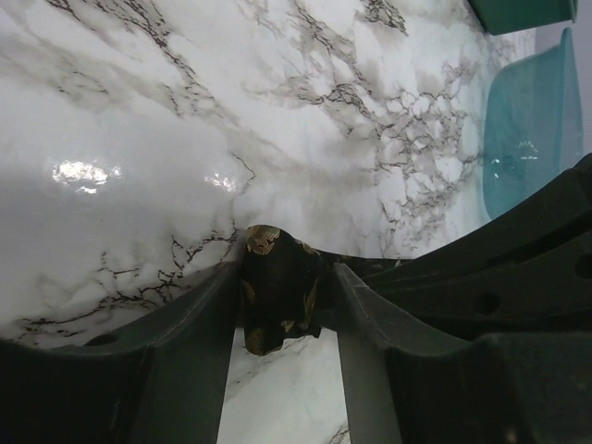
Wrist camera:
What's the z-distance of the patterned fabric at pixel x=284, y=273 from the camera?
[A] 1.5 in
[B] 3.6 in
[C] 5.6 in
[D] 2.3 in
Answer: C
